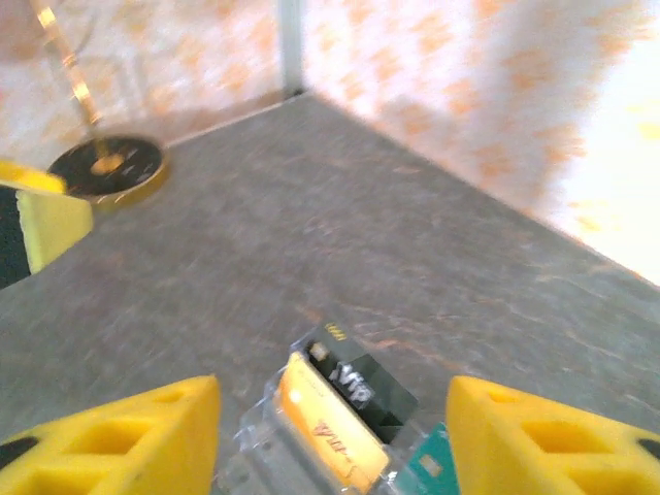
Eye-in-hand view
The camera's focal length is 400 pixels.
**Question:** In the left-right direction, how far is the gold credit card at pixel column 337, row 435 from the fingers (millimeters)?
**Answer:** Best guess: 2 millimeters to the right.

**Question:** How much more must the gripper move forward for its fingers to be level with the gold credit card at pixel column 337, row 435 (millimeters)?
**Answer:** Around 109 millimeters to go.

**Question:** Along the hand's up/down axis, how far is the gold credit card at pixel column 337, row 435 from the gripper's pointing line (millimeters)?
**Answer:** Looks like 150 millimeters down.

